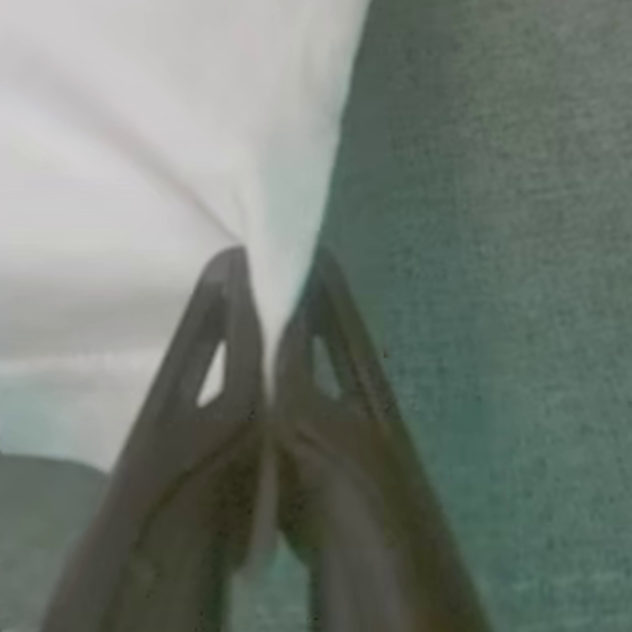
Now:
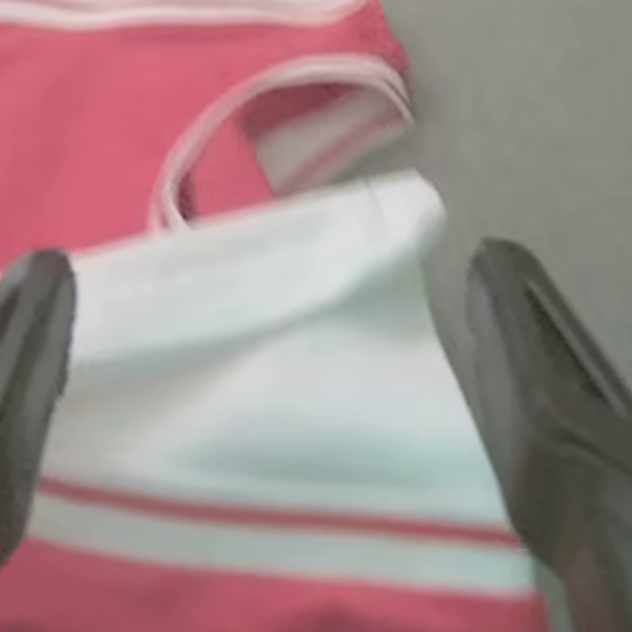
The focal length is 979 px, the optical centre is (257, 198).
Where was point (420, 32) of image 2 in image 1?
out of view
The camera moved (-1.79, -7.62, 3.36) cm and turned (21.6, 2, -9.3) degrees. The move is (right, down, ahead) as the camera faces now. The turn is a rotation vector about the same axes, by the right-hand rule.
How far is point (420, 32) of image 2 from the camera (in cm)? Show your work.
In image 1: out of view, so can't triangulate
Depth: about 35.4 cm
